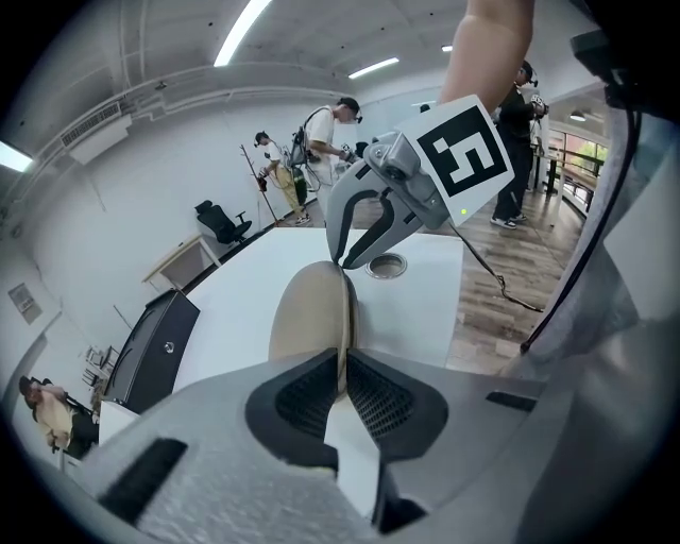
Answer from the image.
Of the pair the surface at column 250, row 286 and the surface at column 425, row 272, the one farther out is the surface at column 250, row 286.
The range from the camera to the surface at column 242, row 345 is two hundred one millimetres.
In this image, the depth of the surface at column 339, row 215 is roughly one hundred sixty-two millimetres.
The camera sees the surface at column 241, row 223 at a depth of two thousand six hundred nineteen millimetres.
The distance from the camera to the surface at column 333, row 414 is one hundred twelve millimetres.
